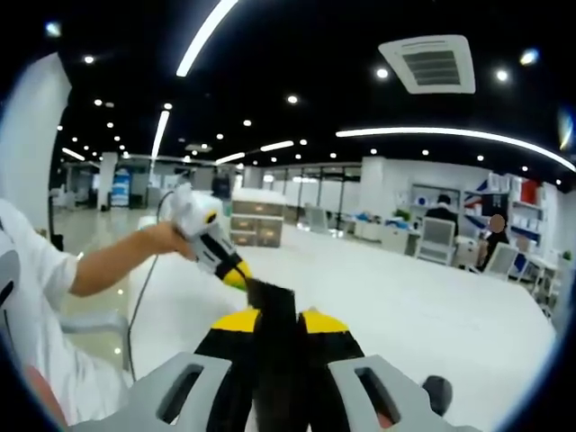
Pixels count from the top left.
The spot at pixel (x=347, y=176) and the spot at pixel (x=261, y=202): which one is nearer to the camera?
Answer: The spot at pixel (x=261, y=202), by the look of it.
Find the distance between the spot at pixel (x=163, y=120) and the camera. Measure in centimetres.
Answer: I'd estimate 319.7 cm.
Need to know the nearer one: the spot at pixel (x=165, y=293) or the spot at pixel (x=137, y=269).
Answer: Should be the spot at pixel (x=165, y=293).
So which is further, the spot at pixel (x=329, y=304) or the spot at pixel (x=411, y=287)?
Answer: Looks like the spot at pixel (x=411, y=287).
